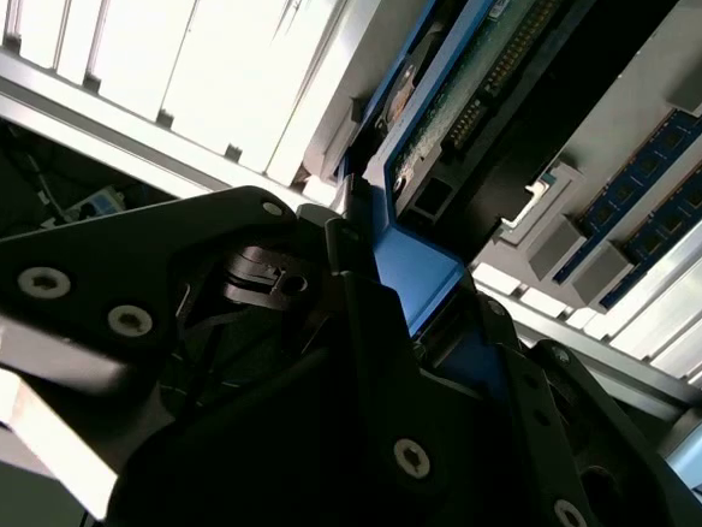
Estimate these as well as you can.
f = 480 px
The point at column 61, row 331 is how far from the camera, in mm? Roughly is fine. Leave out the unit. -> 62
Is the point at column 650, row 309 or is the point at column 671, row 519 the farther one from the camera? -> point at column 650, row 309
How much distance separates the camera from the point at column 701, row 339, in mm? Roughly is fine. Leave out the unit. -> 328
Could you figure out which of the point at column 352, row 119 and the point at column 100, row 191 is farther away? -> point at column 100, row 191
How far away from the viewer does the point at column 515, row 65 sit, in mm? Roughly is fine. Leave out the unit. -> 103
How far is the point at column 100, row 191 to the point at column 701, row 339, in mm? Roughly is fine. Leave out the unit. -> 1213
